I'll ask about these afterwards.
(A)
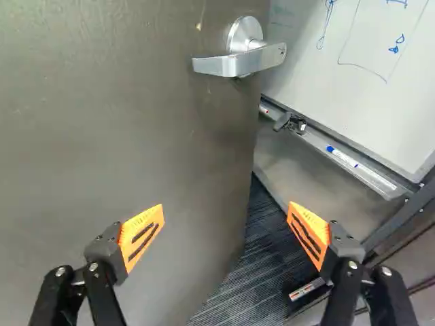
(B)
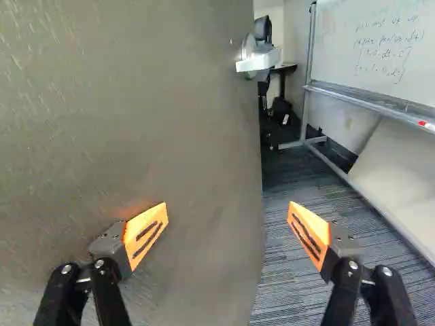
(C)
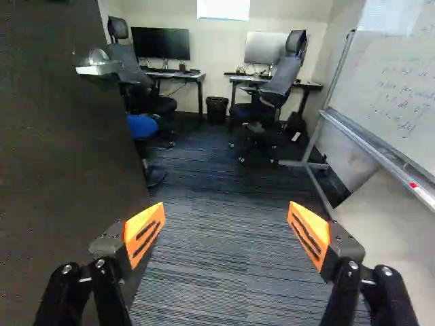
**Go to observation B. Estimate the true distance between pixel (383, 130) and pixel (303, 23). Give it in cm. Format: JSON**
{"answer_cm": 167.7}

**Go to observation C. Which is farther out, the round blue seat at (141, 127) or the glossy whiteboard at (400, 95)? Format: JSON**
{"answer": "round blue seat"}

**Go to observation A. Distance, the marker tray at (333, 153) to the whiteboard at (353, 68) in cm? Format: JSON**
{"answer_cm": 27.8}

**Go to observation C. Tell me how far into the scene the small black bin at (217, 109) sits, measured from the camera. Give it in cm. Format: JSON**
{"answer_cm": 270.6}

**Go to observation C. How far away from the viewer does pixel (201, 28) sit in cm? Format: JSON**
{"answer_cm": 227.3}

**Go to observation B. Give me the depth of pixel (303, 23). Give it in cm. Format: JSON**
{"answer_cm": 184.7}

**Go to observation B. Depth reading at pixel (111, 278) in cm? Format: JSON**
{"answer_cm": 9.5}

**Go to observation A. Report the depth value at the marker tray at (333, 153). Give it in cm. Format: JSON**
{"answer_cm": 60.3}

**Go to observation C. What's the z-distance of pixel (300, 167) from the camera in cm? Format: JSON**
{"answer_cm": 185.0}

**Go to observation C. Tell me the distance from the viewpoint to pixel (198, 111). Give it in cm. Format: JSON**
{"answer_cm": 304.8}

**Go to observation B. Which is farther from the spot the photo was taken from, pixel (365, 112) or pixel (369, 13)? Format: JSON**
{"answer": "pixel (365, 112)"}

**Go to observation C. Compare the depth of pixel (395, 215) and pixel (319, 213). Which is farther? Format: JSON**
{"answer": "pixel (319, 213)"}

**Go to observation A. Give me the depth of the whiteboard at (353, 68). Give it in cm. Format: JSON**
{"answer_cm": 50.2}

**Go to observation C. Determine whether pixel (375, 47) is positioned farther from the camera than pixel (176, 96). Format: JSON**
{"answer": false}

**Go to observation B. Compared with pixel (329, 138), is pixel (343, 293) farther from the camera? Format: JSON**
{"answer": false}

